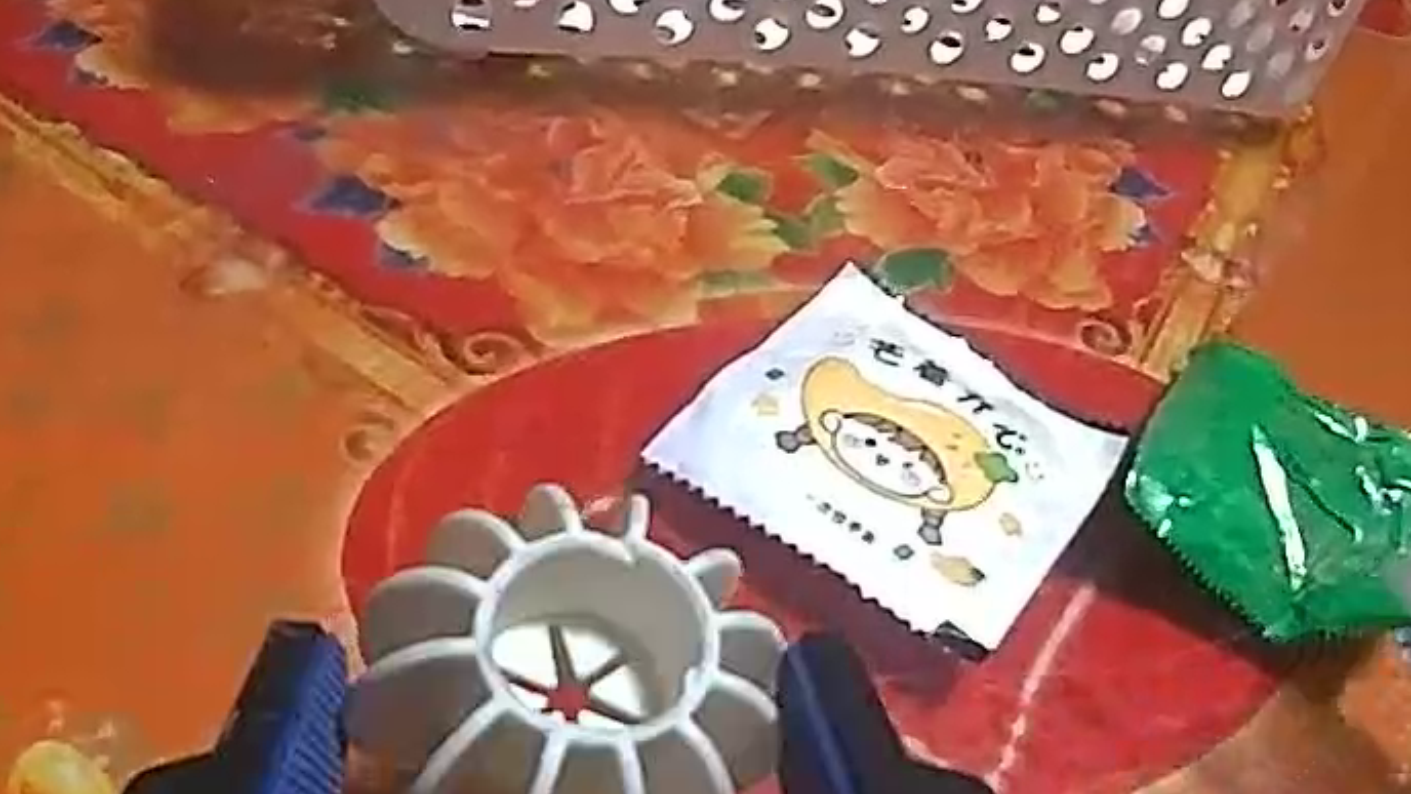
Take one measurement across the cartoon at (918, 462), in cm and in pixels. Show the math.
Actual size ≈ 3.5 cm
Edge pixels: (803, 388), (982, 504)
Size in the image = √((982 − 803)² + (504 − 388)²) = 213 px
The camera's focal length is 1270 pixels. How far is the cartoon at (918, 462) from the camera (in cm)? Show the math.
Depth = focal length × actual size ÷ size in the image = 1270 × 3.5 ÷ 213 = 20.9 cm
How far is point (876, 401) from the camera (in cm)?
20.7
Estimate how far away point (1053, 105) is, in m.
0.318
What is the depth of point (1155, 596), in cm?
19.8
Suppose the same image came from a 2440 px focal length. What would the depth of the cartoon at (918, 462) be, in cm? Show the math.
Depth = focal length × actual size ÷ size in the image = 2440 × 3.5 ÷ 213 = 40.1 cm
